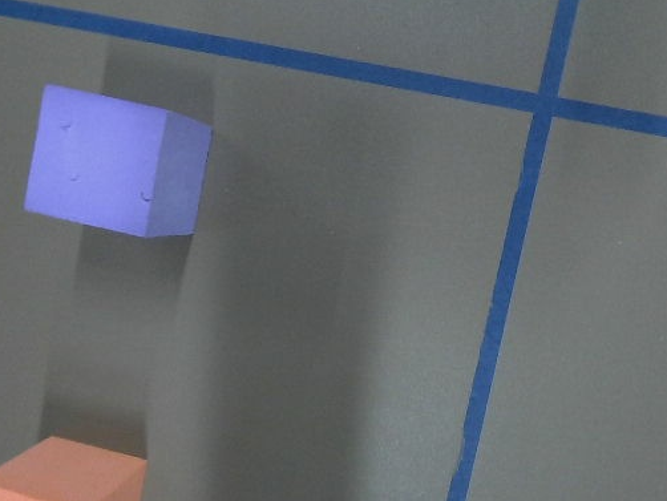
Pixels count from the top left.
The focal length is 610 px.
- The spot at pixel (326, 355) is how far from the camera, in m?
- 0.343 metres.
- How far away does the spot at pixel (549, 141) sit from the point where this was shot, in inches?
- 12.5 inches.
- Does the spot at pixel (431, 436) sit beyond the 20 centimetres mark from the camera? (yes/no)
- Yes.
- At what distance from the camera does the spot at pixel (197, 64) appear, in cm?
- 34.4 centimetres.
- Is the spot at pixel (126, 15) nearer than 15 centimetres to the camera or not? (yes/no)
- No.
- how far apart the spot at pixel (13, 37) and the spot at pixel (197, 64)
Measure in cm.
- 10.9 centimetres.
